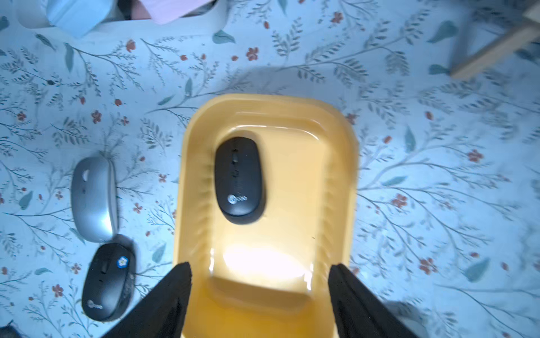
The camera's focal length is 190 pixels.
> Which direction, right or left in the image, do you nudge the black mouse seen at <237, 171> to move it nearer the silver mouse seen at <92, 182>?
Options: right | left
left
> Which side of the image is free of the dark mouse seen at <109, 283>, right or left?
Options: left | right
right
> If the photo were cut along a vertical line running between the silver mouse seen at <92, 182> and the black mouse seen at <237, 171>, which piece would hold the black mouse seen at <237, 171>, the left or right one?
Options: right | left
right
